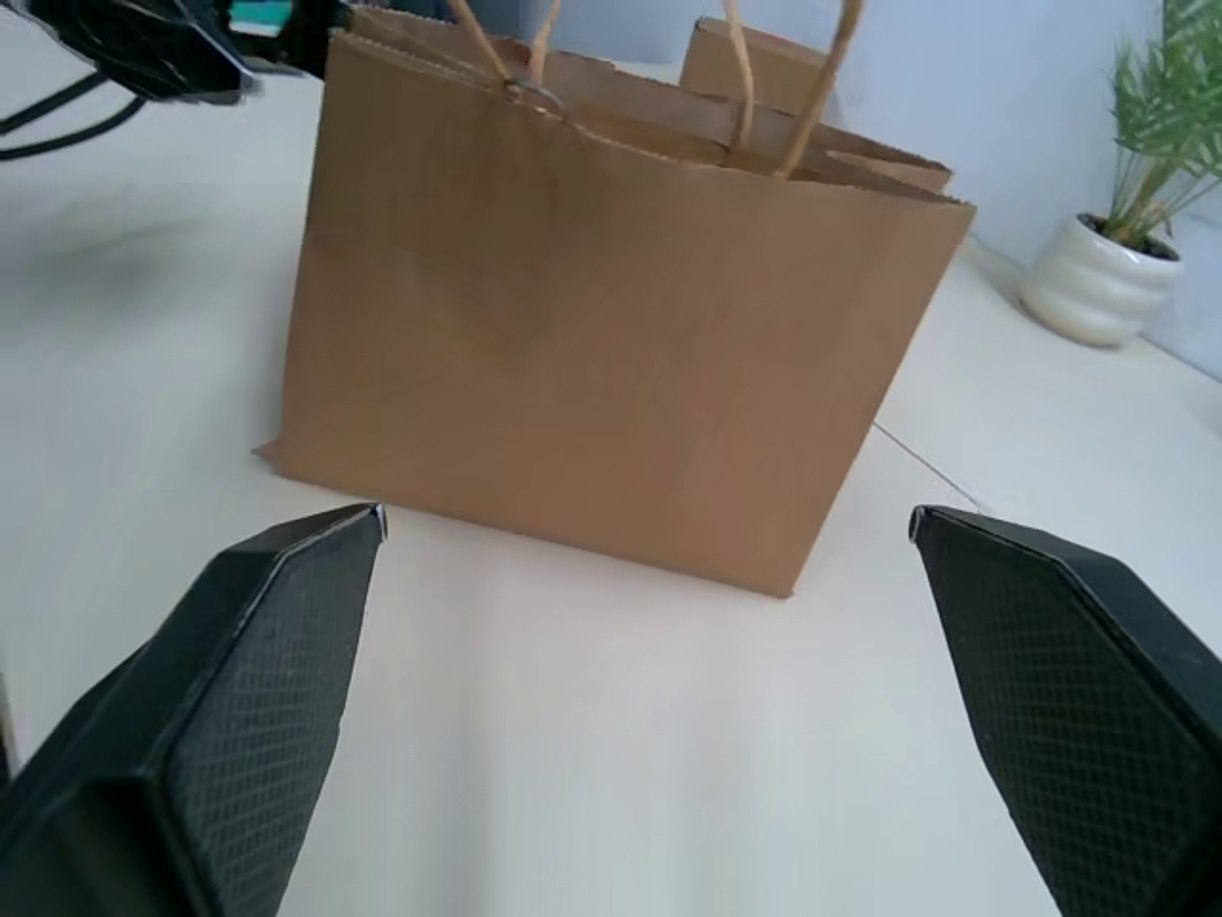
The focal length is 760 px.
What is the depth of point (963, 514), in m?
0.09
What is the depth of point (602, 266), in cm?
23.0
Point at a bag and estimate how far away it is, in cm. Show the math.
Position in the image: (611, 365)
Endpoints: (311, 175), (918, 323)
Size in pixels = √((918 - 311)² + (323 - 175)²) = 625 px
Actual size ≈ 19.0 cm
Depth = focal length · actual size / size in pixels = 760 · 19.0 / 625 = 23.1 cm
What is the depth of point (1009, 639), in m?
0.08
